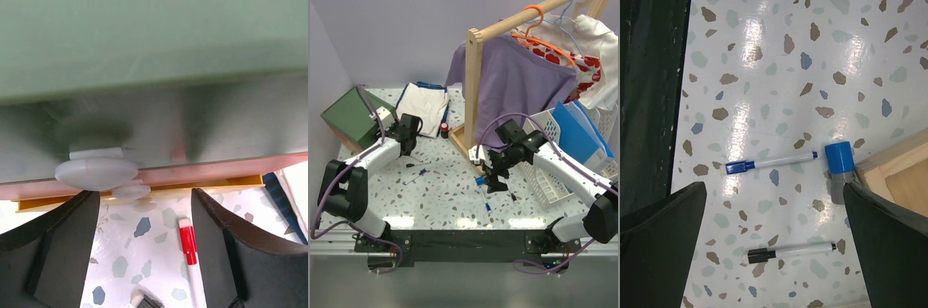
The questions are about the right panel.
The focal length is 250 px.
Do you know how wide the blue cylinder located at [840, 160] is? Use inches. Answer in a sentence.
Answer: A grasp on the blue cylinder located at [840, 160] requires a jaw opening of about 1.0in.
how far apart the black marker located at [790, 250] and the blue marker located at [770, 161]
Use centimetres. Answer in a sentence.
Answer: Between the black marker located at [790, 250] and the blue marker located at [770, 161], the distance is 10.9cm.
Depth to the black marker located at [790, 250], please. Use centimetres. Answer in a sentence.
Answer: Seen from the camera, the black marker located at [790, 250] lies at a depth of 30.0cm.
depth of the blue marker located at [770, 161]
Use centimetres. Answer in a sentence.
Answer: The blue marker located at [770, 161] lies at roughly 28.9cm from the camera.
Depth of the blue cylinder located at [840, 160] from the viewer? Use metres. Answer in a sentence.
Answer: The range from the camera to the blue cylinder located at [840, 160] is 0.262m.
